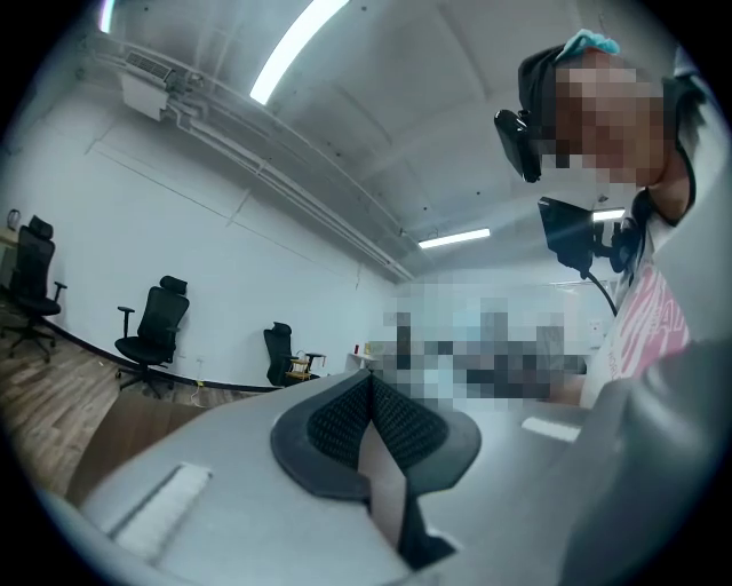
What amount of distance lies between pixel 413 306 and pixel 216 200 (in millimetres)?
4182

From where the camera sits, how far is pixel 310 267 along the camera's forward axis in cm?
278.2

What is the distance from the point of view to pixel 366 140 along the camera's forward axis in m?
2.17

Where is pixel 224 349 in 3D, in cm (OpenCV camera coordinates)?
(-181.1, 78.0, 172.3)

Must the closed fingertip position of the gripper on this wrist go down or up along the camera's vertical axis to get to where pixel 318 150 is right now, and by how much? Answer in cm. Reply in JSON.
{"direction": "up", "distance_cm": 168.2}

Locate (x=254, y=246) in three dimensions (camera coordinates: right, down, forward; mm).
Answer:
(-1597, -572, 2112)

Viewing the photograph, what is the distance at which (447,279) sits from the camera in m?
3.71

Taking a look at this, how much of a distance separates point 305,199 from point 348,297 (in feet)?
6.19

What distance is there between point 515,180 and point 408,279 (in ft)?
10.16

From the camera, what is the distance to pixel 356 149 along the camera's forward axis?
2.34 metres

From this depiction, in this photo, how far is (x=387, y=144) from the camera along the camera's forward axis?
7.182 ft

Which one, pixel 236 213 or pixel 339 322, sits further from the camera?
pixel 339 322

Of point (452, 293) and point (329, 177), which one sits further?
point (452, 293)

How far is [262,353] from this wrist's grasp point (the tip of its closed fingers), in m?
2.60

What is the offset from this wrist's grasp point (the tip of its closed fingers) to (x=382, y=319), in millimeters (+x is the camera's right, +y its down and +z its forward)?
(305, 703, 3875)

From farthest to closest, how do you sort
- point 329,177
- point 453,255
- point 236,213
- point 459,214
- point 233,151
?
1. point 453,255
2. point 459,214
3. point 329,177
4. point 236,213
5. point 233,151

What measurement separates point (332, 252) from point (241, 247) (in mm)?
1558

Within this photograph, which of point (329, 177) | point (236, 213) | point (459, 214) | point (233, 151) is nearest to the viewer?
point (233, 151)

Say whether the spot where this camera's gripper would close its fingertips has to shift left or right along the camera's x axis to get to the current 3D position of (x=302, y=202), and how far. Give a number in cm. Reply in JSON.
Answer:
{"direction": "left", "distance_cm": 95.8}

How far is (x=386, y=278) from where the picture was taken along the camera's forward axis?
4323 millimetres

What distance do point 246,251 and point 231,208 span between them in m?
0.64

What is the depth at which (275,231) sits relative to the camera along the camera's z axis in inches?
92.63

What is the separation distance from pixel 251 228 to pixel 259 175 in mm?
727

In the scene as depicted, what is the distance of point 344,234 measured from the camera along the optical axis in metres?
2.88

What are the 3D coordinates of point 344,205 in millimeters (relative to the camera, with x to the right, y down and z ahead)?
(-485, -1639, 3227)

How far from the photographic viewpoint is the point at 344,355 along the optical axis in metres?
3.13
